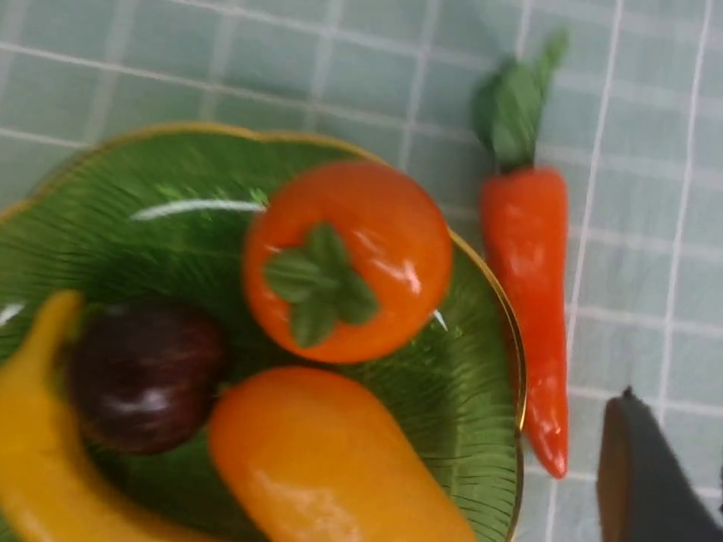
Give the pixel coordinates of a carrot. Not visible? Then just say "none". (526, 249)
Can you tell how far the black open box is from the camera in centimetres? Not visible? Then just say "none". none
